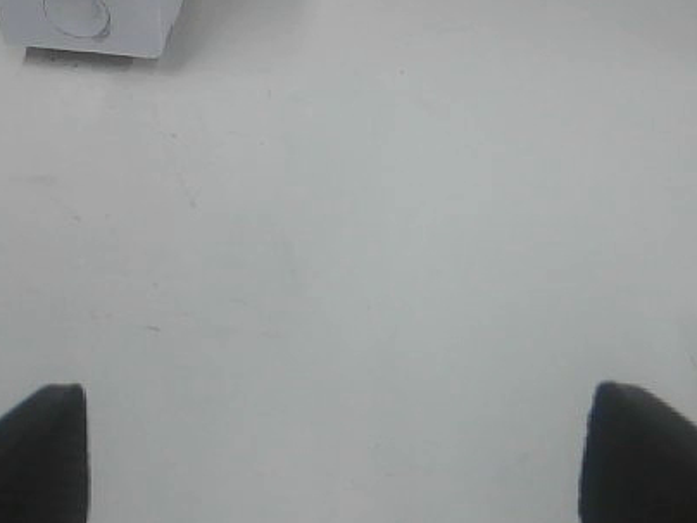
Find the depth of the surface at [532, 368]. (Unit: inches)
Around 16.5 in.
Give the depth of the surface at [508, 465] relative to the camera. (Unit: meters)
0.389 m or so.
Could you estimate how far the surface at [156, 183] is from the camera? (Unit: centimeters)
Roughly 47.1 cm.
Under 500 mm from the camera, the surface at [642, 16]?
no
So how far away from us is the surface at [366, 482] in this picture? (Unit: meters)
The surface at [366, 482] sits about 0.378 m away.
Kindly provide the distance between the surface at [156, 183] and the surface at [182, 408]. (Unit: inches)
I'd say 5.4 in.
